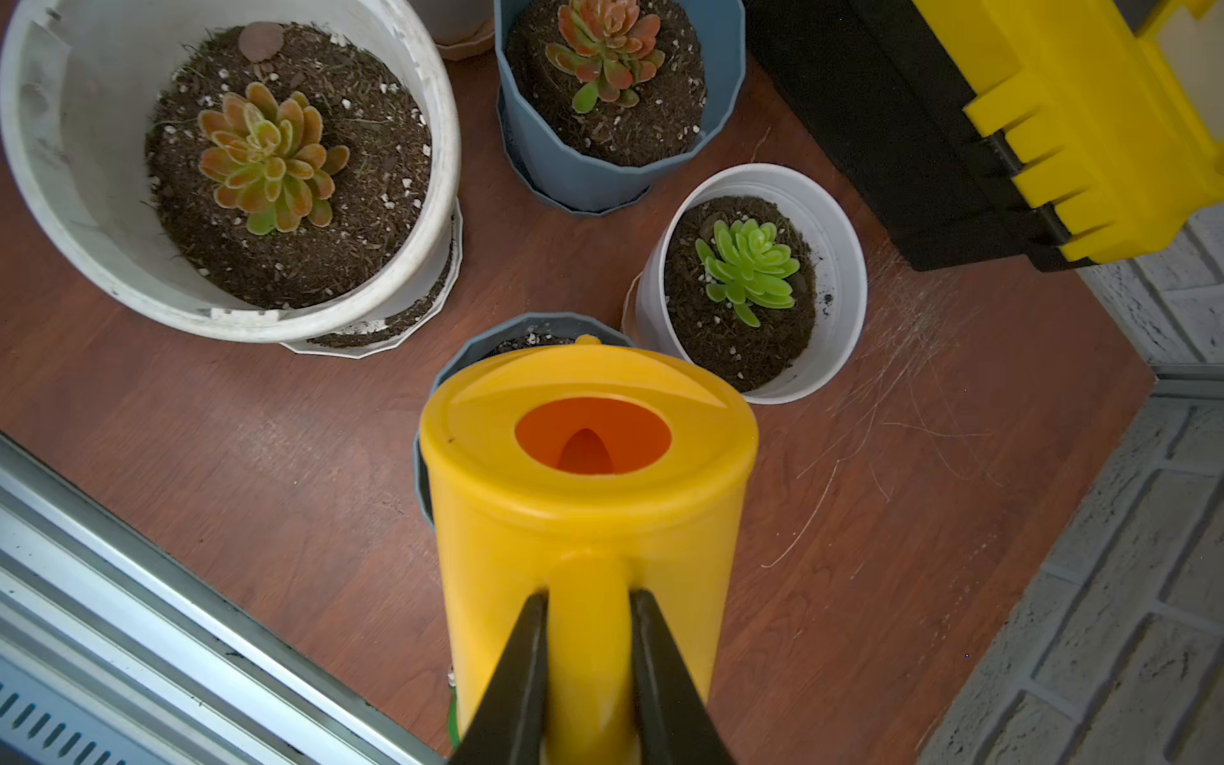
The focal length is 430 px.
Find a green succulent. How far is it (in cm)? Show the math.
Position in the image: (754, 266)
Opposite edges: (708, 294), (783, 245)
Apparent size = √((783 − 708)² + (294 − 245)²) = 90 px
Actual size ≈ 5.3 cm
Depth = focal length × actual size / apparent size = 430 × 5.3 / 90 = 25.3 cm
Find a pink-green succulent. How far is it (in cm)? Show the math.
Position in the image: (269, 163)
Opposite edges: (219, 204), (322, 123)
Apparent size = √((322 − 219)² + (204 − 123)²) = 131 px
Actual size ≈ 6.2 cm
Depth = focal length × actual size / apparent size = 430 × 6.2 / 131 = 20.4 cm
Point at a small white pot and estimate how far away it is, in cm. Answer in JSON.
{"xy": [775, 184], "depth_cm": 26.2}
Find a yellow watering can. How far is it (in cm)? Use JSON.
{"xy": [635, 519], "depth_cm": 7.5}
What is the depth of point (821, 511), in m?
0.39
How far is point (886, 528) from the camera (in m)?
0.41
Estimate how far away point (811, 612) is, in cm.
39.8
